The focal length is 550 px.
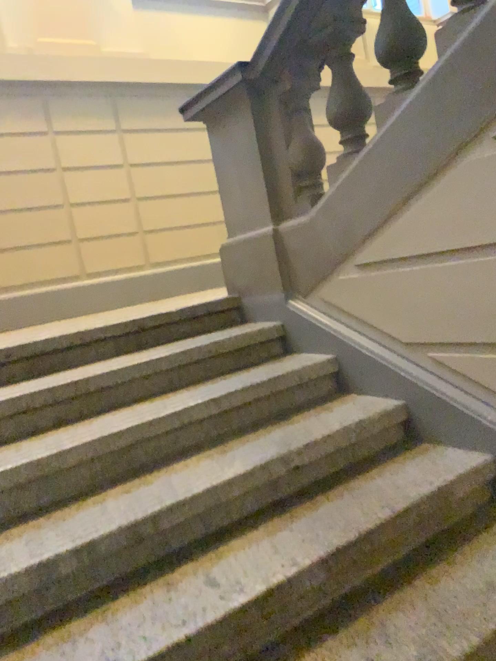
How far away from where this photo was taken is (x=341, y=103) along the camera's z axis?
216cm

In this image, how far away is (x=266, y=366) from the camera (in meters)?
2.30

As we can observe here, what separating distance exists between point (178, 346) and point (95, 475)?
0.77m

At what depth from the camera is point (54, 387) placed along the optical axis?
6.63ft

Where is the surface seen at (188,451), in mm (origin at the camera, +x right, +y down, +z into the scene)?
(-201, 444, 1913)

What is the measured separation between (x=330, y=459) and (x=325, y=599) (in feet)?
1.73

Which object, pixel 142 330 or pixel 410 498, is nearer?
pixel 410 498

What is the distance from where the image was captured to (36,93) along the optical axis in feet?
15.0

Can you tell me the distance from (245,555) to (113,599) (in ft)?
1.12

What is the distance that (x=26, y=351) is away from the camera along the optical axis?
230 centimetres

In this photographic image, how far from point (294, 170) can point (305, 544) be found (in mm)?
1596

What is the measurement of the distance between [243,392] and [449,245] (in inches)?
34.5

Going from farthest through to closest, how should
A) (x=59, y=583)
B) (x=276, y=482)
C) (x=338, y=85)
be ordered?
(x=338, y=85) → (x=276, y=482) → (x=59, y=583)

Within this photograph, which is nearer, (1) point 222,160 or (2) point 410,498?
(2) point 410,498

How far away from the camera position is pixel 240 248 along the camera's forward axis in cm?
271

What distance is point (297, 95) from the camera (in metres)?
2.36

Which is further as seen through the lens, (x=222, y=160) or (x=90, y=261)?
(x=90, y=261)

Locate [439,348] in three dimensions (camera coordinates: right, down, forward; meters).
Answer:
(0.66, 0.09, 1.91)

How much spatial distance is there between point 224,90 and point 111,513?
1.90m

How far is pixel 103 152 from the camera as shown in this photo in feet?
15.9

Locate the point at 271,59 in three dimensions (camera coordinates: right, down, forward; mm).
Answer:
(102, -1104, 2316)

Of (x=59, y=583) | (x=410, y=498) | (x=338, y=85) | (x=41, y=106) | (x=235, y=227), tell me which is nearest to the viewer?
(x=59, y=583)

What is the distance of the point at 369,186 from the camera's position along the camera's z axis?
79.2 inches
